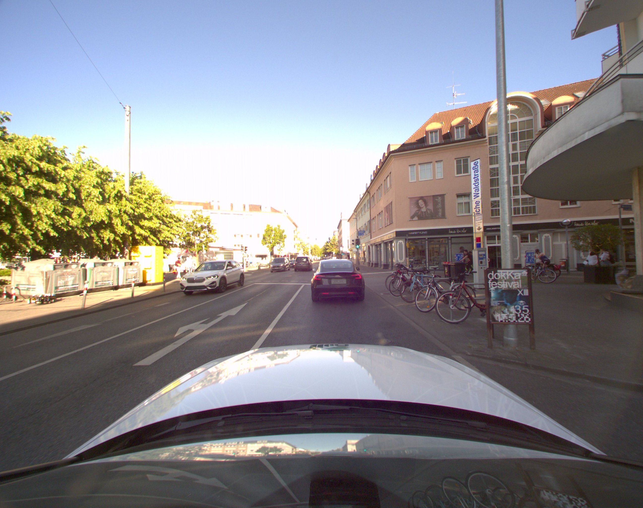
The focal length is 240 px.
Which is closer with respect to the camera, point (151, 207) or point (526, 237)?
point (151, 207)

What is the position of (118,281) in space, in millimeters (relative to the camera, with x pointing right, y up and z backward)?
(-10823, -1479, -12552)

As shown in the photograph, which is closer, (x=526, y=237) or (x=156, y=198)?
(x=156, y=198)

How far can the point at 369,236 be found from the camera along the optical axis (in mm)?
36341

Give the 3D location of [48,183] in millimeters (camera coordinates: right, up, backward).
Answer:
(-11604, 2853, -10063)

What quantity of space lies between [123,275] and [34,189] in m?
4.95

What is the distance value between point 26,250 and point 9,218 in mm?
1291

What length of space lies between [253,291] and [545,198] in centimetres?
1310

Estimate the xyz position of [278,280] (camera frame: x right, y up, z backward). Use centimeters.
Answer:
(-324, -188, -1654)

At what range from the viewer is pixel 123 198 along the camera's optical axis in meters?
13.7

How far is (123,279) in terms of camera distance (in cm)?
1277

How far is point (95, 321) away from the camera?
259 inches

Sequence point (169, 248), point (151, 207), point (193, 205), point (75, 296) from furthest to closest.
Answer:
point (193, 205) > point (169, 248) > point (151, 207) > point (75, 296)

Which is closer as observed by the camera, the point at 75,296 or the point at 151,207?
the point at 75,296

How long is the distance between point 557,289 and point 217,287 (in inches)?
549

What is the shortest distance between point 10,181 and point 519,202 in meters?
29.8

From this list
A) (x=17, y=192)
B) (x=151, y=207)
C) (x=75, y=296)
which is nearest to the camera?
(x=17, y=192)

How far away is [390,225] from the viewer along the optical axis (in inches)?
964

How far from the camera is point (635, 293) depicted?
19.0 ft

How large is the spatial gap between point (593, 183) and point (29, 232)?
20428 mm

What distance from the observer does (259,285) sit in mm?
13855

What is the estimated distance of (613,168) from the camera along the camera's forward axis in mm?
6316

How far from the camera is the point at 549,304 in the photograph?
21.5ft
